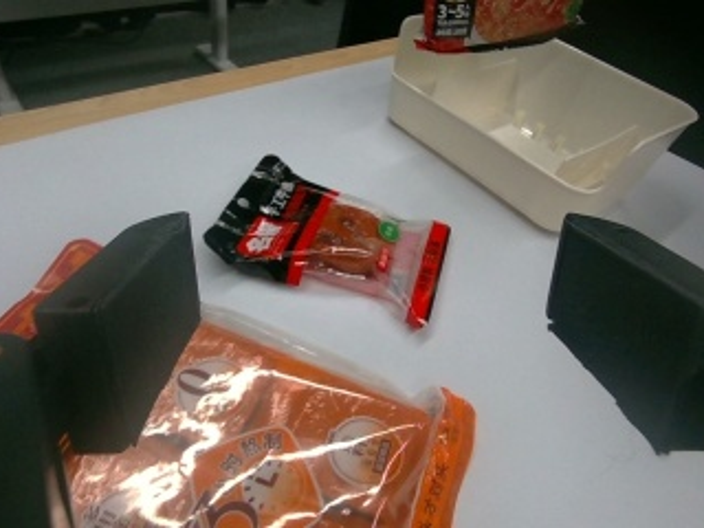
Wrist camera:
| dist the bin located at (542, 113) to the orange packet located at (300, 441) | 41.8 cm |
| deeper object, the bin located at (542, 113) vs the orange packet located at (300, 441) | the bin |
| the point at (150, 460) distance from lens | 20.5 cm |
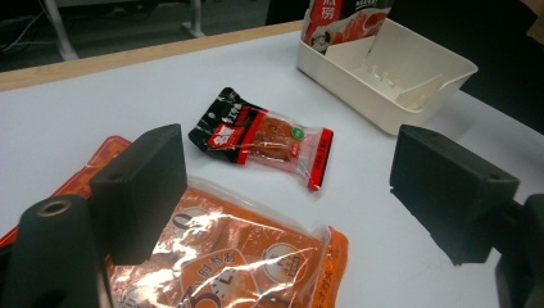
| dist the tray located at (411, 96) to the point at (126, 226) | 39.5 cm |
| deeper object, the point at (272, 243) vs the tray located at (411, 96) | the tray located at (411, 96) |
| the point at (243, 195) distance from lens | 27.5 cm |
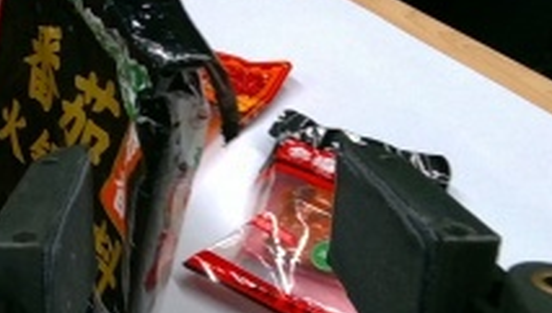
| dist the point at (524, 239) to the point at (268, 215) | 15.4 cm |
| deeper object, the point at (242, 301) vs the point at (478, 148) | the point at (478, 148) |
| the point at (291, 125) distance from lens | 39.6 cm |
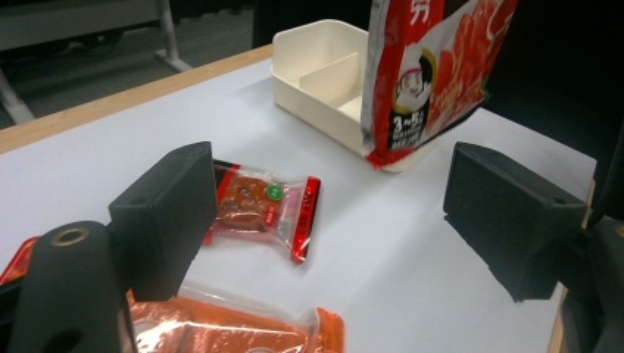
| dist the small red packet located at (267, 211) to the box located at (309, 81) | 20.5 cm |
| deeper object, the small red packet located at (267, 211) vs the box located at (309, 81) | the box |
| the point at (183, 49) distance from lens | 195.1 cm |
